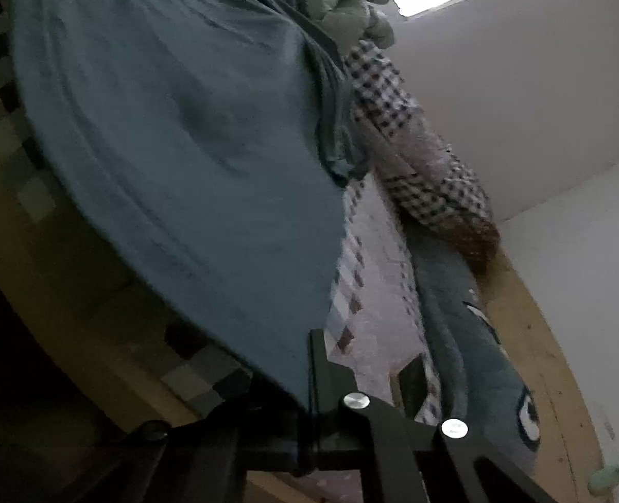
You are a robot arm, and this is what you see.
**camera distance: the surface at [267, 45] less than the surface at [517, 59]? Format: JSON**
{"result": true}

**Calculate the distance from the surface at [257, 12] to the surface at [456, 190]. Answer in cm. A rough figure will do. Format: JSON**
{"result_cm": 97}

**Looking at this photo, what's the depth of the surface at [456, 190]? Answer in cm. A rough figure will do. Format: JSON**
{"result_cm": 106}

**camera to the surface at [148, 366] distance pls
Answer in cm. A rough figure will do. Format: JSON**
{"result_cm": 17}

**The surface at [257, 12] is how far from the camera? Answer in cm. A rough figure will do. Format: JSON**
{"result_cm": 30}

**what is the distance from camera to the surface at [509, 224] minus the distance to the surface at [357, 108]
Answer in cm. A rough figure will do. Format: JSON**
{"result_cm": 54}

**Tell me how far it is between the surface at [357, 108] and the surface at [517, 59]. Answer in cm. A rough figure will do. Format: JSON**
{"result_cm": 104}

